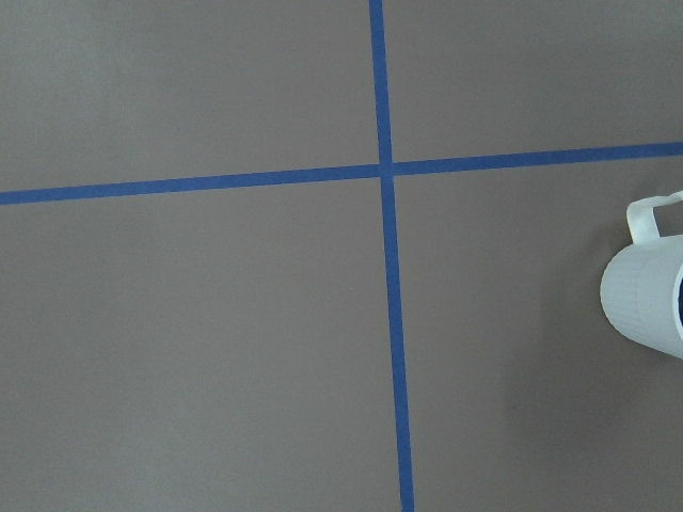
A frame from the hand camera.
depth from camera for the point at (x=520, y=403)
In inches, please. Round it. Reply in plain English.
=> Estimated at 15 inches.
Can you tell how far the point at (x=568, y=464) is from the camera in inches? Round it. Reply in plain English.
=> Depth: 14 inches.
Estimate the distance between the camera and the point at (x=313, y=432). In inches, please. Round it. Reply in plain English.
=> 15 inches from the camera.
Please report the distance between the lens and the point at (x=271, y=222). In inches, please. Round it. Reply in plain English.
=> The depth is 15 inches.
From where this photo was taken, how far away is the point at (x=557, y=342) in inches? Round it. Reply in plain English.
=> Roughly 14 inches.
